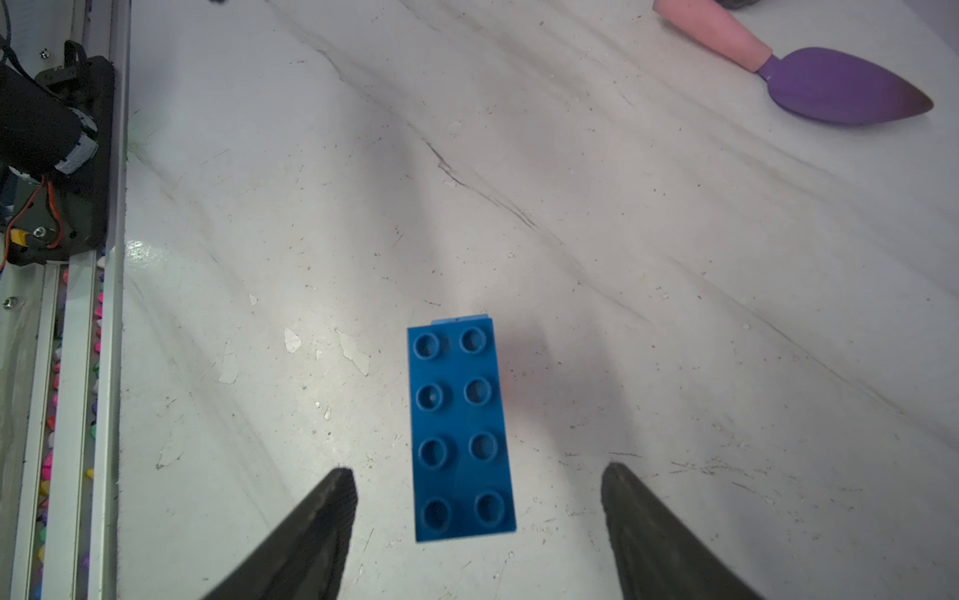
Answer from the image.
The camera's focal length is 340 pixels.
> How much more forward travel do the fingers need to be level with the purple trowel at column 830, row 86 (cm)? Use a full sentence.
The forward distance from the fingertips along the tool axis to the purple trowel at column 830, row 86 is 24.7cm.
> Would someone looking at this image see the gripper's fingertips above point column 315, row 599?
Yes.
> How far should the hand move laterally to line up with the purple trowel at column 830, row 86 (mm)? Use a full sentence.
Lining my fingers up with the purple trowel at column 830, row 86 takes a sideways move of 282mm right.
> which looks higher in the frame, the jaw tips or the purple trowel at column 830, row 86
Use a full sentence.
In the frame, the purple trowel at column 830, row 86 appears higher than the jaw tips.
